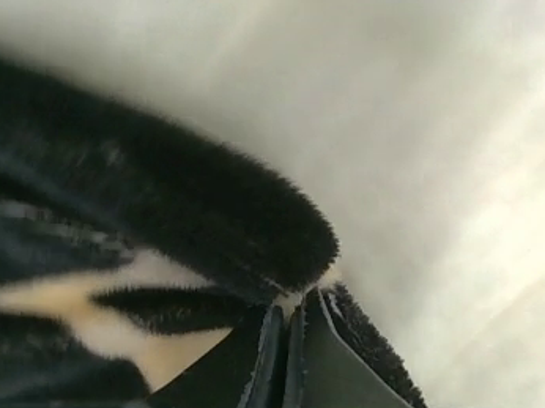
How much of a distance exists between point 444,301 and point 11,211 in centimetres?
13.5

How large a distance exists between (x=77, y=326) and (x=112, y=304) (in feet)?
0.041

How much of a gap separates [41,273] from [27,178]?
0.028m

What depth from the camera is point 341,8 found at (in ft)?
0.601

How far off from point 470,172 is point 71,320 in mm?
131

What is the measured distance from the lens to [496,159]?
7.54 inches

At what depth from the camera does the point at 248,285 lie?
7.49 inches

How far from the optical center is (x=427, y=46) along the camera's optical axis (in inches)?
7.32

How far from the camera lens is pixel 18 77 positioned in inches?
7.07

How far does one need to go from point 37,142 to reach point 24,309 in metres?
0.051

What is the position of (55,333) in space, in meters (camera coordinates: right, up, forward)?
(-0.066, -0.039, 0.192)

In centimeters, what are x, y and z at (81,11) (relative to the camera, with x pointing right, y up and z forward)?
(-5.3, 5.3, 17.8)

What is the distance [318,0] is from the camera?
0.599ft

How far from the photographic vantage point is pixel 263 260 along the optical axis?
19.0 cm

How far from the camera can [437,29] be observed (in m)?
0.185

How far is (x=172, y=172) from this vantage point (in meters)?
0.186

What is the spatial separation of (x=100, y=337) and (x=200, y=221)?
0.048 m

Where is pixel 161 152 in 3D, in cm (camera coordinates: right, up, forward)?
(-3.2, 1.5, 18.5)
